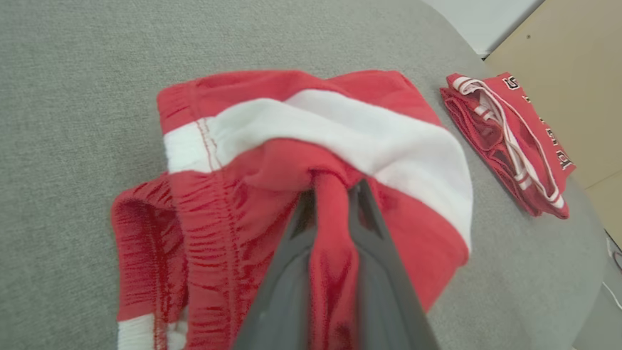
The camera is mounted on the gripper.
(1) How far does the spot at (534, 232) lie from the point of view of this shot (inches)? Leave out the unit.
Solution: 13.0
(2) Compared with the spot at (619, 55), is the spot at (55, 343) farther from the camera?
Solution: Nope.
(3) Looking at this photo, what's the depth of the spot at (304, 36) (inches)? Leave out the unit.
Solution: 12.6
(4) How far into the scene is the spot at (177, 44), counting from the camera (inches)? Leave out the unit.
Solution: 9.7
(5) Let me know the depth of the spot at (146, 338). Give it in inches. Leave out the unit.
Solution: 5.6
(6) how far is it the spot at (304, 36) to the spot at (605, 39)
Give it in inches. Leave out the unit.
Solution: 41.2
